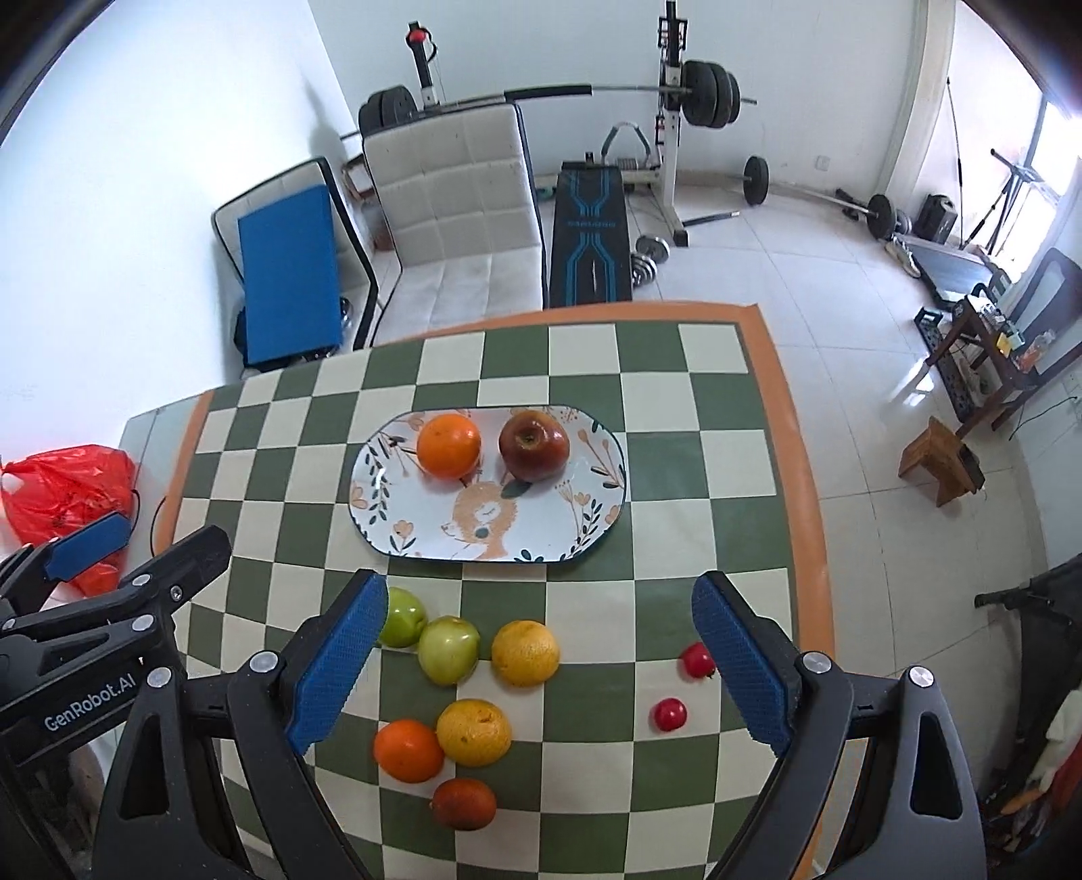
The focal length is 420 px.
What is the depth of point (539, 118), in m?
1.53
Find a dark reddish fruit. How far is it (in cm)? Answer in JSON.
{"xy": [670, 713], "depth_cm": 29.6}
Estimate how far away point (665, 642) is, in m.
0.34
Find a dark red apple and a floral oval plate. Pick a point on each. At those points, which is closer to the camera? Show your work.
Dark red apple: pixel (535, 447), depth ≈ 36.8 cm
Floral oval plate: pixel (486, 514), depth ≈ 40.6 cm
Comparison: 36.8 < 40.6
Closer: dark red apple
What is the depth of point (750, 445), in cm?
41.1
